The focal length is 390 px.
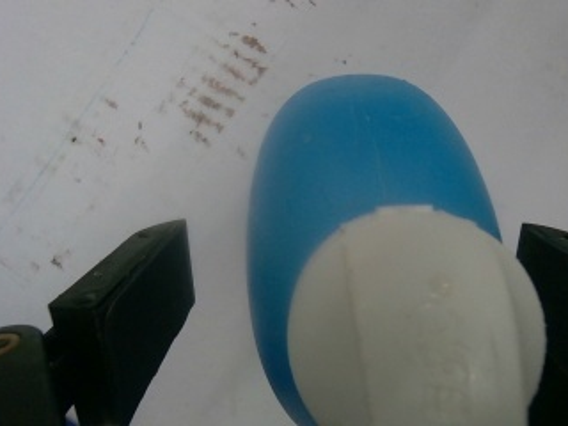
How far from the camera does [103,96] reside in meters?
0.245

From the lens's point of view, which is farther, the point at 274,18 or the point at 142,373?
the point at 274,18

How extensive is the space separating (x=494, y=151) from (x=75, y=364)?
0.784 feet

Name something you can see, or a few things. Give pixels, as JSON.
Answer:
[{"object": "white cap", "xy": [418, 311]}]

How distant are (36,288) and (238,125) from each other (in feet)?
0.529

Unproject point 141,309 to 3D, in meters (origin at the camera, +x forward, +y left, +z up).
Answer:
(0.077, 0.028, -0.019)

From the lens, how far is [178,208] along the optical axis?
242 millimetres

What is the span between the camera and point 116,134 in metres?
0.244

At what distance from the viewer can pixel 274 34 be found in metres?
0.237

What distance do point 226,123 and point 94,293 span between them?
0.184 meters

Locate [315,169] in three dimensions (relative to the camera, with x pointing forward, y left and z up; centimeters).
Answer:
(6.7, -0.6, 0.8)

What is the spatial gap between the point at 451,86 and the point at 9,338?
24.2 cm

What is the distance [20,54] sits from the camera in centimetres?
24.8

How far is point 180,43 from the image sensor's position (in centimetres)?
24.1

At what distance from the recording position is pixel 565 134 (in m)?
0.225

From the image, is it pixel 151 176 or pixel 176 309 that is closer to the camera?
pixel 176 309

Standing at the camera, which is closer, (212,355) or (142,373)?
(142,373)

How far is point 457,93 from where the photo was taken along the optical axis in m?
0.229
